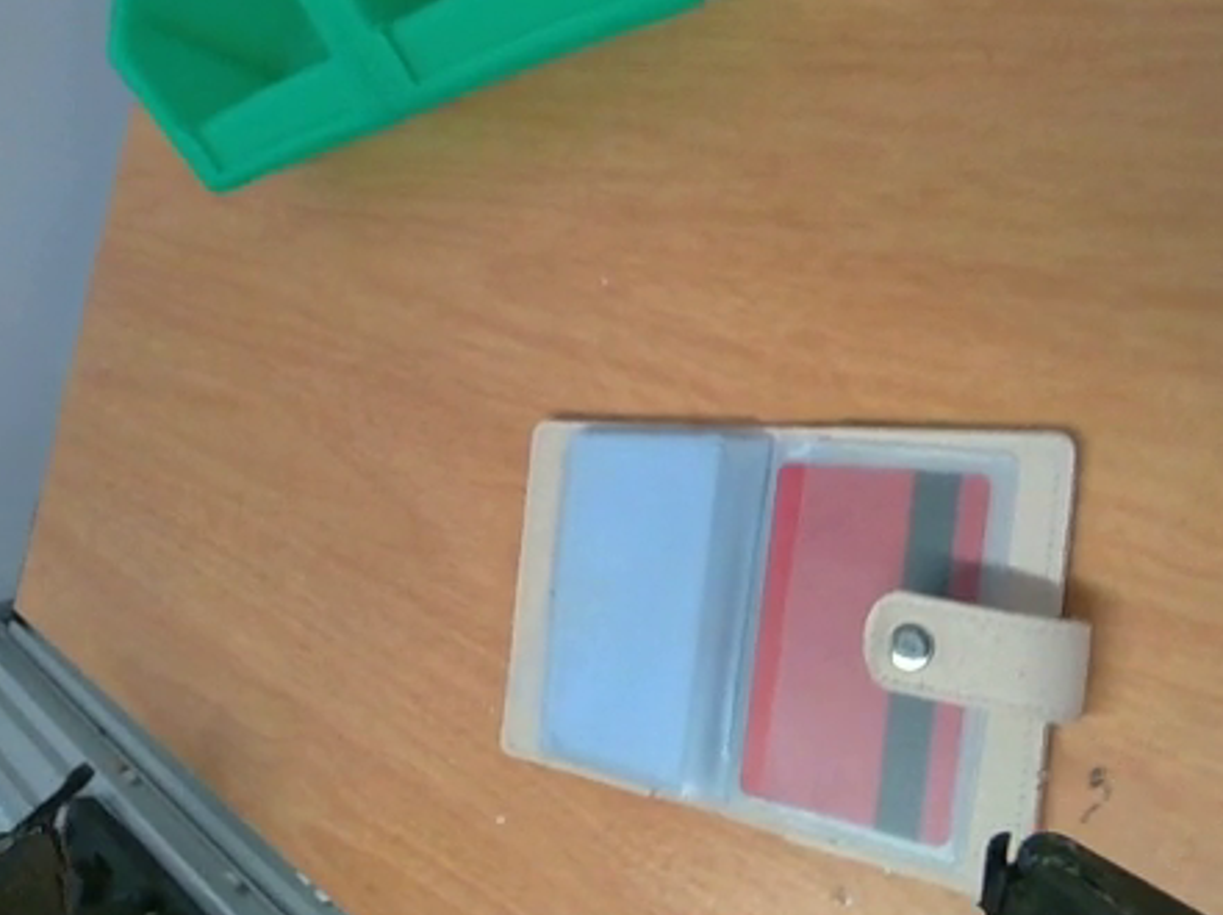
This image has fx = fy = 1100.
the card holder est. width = 10.2 cm
